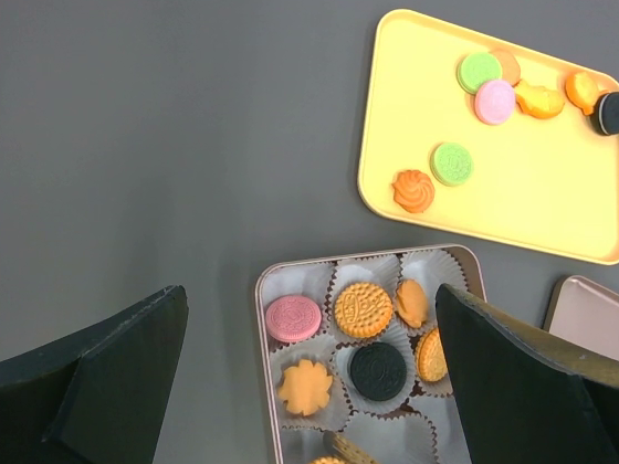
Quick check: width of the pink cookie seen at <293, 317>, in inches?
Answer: 1.7 in.
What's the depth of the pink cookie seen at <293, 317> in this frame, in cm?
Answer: 34.0 cm.
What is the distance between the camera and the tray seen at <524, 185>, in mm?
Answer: 444 mm.
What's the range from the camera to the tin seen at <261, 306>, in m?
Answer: 0.331 m.
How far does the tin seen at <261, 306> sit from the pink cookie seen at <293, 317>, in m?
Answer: 0.028 m.
